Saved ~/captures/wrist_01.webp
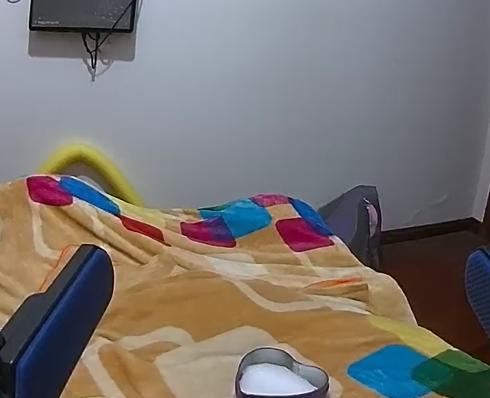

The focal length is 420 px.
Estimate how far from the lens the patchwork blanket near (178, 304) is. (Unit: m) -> 0.6 meters
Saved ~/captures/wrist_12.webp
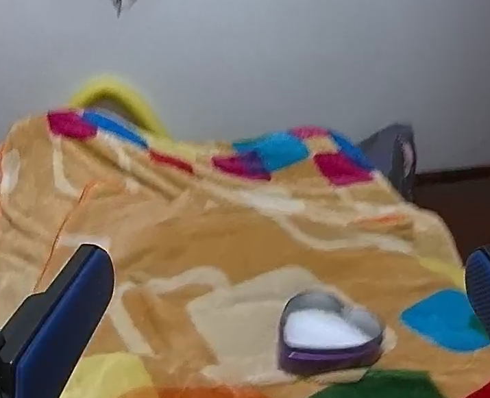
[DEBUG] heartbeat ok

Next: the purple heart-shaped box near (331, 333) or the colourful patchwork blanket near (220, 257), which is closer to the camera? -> the purple heart-shaped box
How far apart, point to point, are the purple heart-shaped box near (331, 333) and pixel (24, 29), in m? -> 1.4 meters
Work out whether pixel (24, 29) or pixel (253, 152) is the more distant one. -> pixel (24, 29)
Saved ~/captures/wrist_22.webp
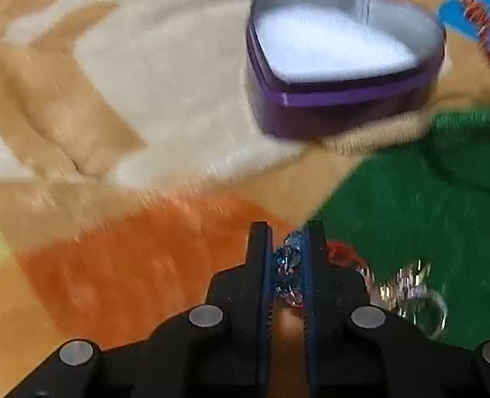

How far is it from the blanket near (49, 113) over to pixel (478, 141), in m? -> 0.2 meters
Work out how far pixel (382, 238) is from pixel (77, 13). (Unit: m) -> 0.2 meters
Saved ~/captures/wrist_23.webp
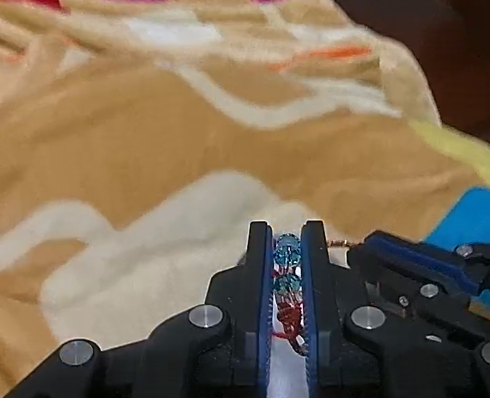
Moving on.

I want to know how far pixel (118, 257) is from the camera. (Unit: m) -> 0.2 meters
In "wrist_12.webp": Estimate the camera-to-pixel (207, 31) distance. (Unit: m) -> 1.4 meters
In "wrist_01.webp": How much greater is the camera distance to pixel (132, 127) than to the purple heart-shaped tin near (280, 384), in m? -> 1.1 meters
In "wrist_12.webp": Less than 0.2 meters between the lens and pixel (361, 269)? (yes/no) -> no
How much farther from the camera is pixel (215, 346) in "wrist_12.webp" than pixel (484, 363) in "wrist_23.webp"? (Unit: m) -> 0.3 meters
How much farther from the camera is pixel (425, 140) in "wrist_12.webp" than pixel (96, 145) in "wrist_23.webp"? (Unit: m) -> 1.6 meters
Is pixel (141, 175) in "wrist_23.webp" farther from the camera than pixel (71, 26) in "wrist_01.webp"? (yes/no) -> no
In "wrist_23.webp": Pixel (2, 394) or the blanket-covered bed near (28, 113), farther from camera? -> the blanket-covered bed near (28, 113)
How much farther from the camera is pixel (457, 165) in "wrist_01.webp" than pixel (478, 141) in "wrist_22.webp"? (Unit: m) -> 1.9 meters
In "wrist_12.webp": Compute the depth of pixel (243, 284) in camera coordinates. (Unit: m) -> 0.5 meters
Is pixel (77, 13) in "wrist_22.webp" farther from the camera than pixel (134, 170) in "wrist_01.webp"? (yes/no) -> no
